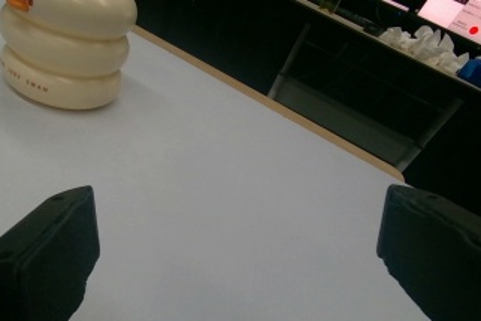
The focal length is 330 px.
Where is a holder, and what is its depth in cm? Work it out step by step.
Pixel: (63, 55)
Edges: (0, 55), (127, 55)
Apparent span = 127 - 0 = 127 px
Physical span ≈ 10.3 cm
Depth = focal length * physical span / apparent span = 330 * 10.3 / 127 = 26.8 cm
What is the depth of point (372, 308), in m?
0.238
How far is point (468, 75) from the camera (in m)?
1.142
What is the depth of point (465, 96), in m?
1.085
